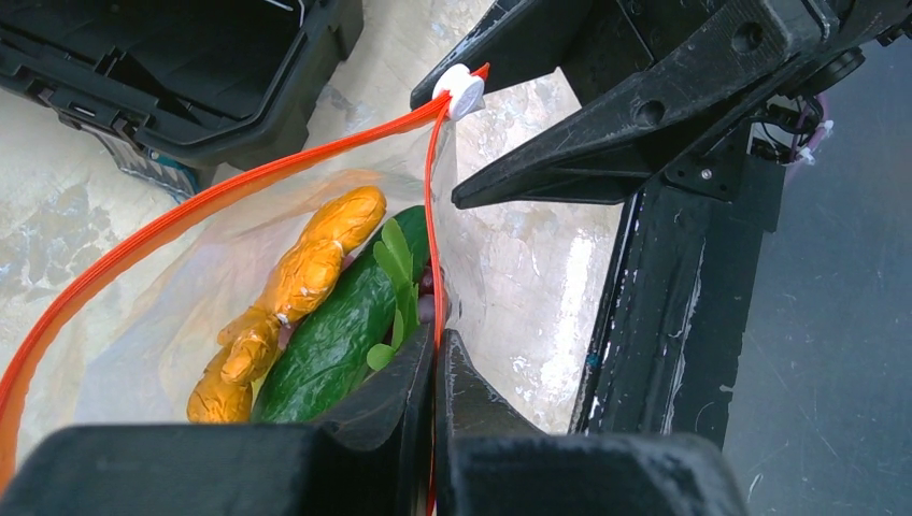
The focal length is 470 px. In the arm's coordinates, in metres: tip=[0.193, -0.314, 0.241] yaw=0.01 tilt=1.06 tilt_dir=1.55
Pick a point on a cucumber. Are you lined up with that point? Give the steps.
Cucumber: pixel (317, 371)
Spot straight below the gripper: (435, 353)
Gap right in the picture ≈ -0.048 m
Gap up in the picture ≈ -0.012 m
Picture right, in the arm's axes = (cos(yaw), sin(yaw)) = (cos(0.01), sin(0.01)) = (1.000, 0.010)
Picture up, in the arm's axes = (-sin(yaw), cos(yaw)) = (-0.010, 1.000)
Move = gap right * picture right + gap up * picture up = -0.048 * (1.000, 0.010) + (-0.012) * (-0.010, 1.000) = (-0.048, -0.012) m
New position = tip + move = (0.193, -0.314) + (-0.048, -0.012) = (0.145, -0.326) m
Distance to move = sqrt((-0.048)^2 + (-0.012)^2) = 0.049 m
Lined up (within 0.02 m)? 0.049 >= 0.02, so no
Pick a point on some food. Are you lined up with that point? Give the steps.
Food: pixel (343, 223)
Spot straight below the gripper: (435, 353)
Gap right in the picture ≈ -0.041 m
Gap up in the picture ≈ 0.050 m
Picture right, in the arm's axes = (cos(yaw), sin(yaw)) = (cos(0.01), sin(0.01)) = (1.000, 0.010)
Picture up, in the arm's axes = (-sin(yaw), cos(yaw)) = (-0.010, 1.000)
Move = gap right * picture right + gap up * picture up = -0.041 * (1.000, 0.010) + 0.050 * (-0.010, 1.000) = (-0.042, 0.050) m
New position = tip + move = (0.193, -0.314) + (-0.042, 0.050) = (0.151, -0.264) m
Distance to move = sqrt((-0.042)^2 + 0.050^2) = 0.065 m
Lined up (within 0.02 m)? 0.065 >= 0.02, so no
